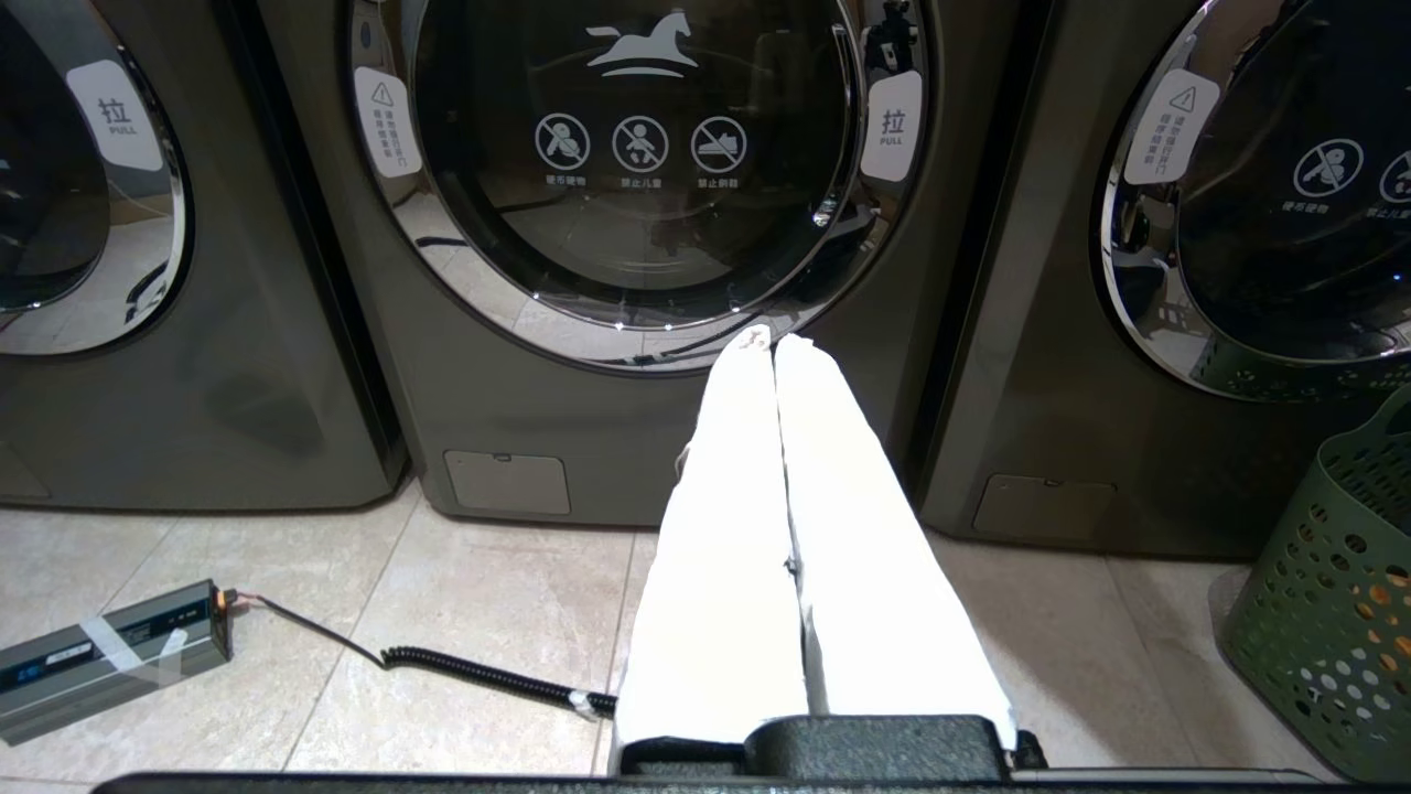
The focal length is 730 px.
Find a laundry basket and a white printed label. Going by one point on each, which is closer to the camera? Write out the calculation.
Laundry basket: pixel (1315, 637), depth ≈ 75.4 cm
White printed label: pixel (1187, 95), depth ≈ 62.6 cm
Compare the depths: 62.6 < 75.4
Closer to the camera: white printed label
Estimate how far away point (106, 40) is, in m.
0.645
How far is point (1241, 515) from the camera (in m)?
0.938
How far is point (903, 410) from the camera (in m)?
0.919
